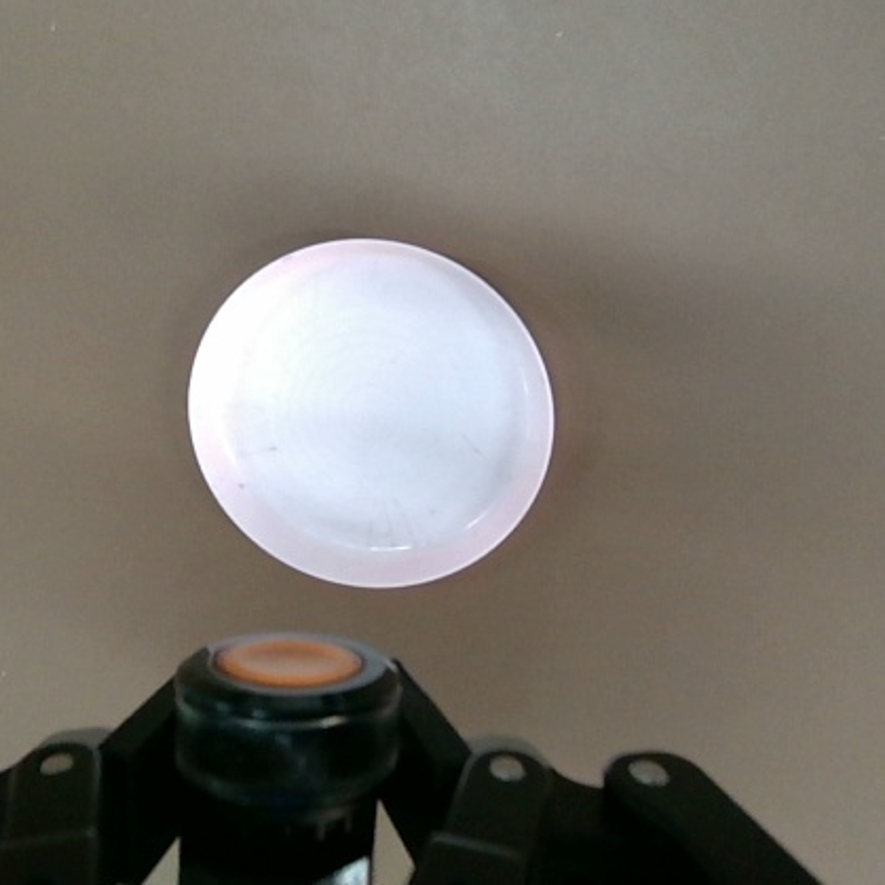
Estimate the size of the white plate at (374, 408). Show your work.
Real size ≈ 18.7 cm
Edges: (242, 285), (499, 542)
Size in the image = √((499 − 242)² + (542 − 285)²) = 363 px
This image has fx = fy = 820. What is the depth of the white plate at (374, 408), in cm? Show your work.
Distance from the camera = focal length × real size / size in the image = 820 × 18.7 / 363 = 42.2 cm
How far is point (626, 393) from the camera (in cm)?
40.8
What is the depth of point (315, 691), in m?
0.110
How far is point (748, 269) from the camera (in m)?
0.381
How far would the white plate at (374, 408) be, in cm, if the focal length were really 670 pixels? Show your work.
Distance from the camera = focal length × real size / size in the image = 670 × 18.7 / 363 = 34.5 cm
